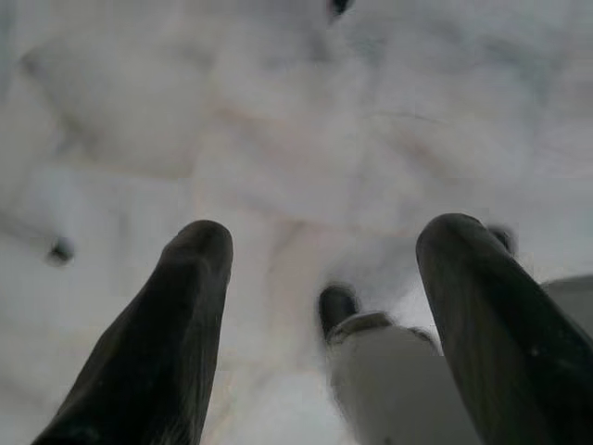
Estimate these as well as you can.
Question: Range to the surface at (184, 189)? Measure in mm. Number only.
Answer: 608

Question: What's the depth of the surface at (291, 380) in this frame? Measure in mm. Number only.
Answer: 599

Question: Which of the surface at (223, 241) and the surface at (367, 80) is at the front, depth-wise?
Answer: surface at (223, 241)

Question: does the surface at (436, 183) sit further than 400 millimeters away from the lens
Answer: yes

Question: What's the depth of the surface at (346, 120) in this frame? Measure in mm. Number only.
Answer: 601

Question: For this image, determine the depth of the surface at (282, 401). Measure in mm. Number only.
Answer: 600

